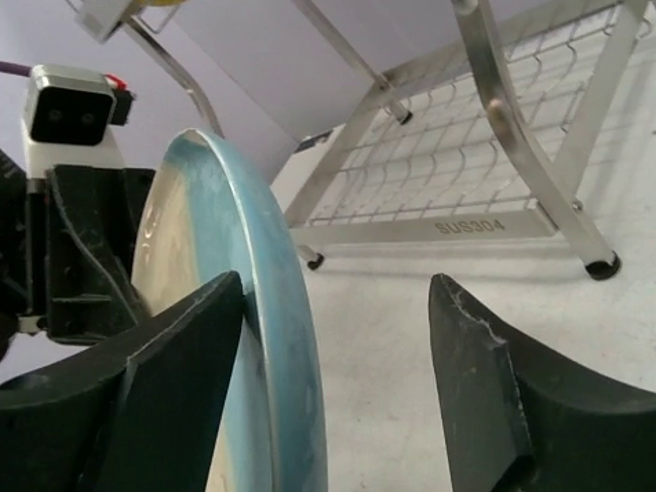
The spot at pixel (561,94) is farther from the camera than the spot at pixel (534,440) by 18.6 inches.
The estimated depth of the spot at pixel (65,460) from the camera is 2.5 inches.
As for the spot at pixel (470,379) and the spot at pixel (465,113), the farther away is the spot at pixel (465,113).
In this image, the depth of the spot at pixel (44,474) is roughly 2.4 inches.
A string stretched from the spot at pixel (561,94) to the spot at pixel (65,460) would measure 22.6 inches.
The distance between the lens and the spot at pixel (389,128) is 31.8 inches.
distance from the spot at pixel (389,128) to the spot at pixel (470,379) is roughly 29.1 inches
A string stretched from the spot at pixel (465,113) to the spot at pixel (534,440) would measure 25.5 inches.
